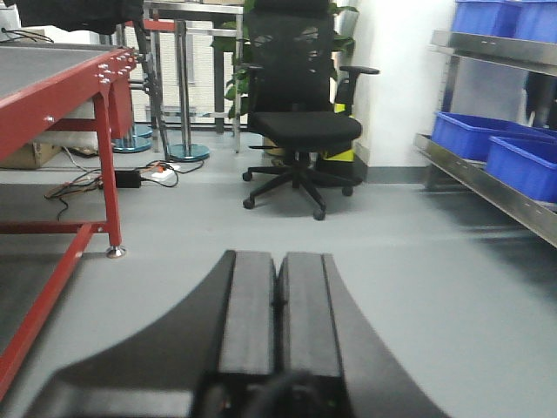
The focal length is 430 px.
If you stretched a string from the spot at <61, 342> straight to the spot at <305, 108>, how long would it be? Use m. Use a full sentence.
The spot at <61, 342> and the spot at <305, 108> sit about 1.72m from each other.

Say which is nearer to the lens: the spot at <206, 151> or the spot at <552, 185>. Use a full sentence.
From the camera's viewpoint, the closer of the spot at <206, 151> and the spot at <552, 185> is the spot at <552, 185>.

What's the straight distance from the spot at <552, 185> over to the spot at <109, 307>? Use m. Use a full sentence.
Going straight from the spot at <552, 185> to the spot at <109, 307> covers 1.63m.

I need to know which is nearer the camera, the spot at <305, 108> or the spot at <109, 307>. Use a full sentence.
Of the spot at <305, 108> and the spot at <109, 307>, the lower depth value goes to the spot at <109, 307>.

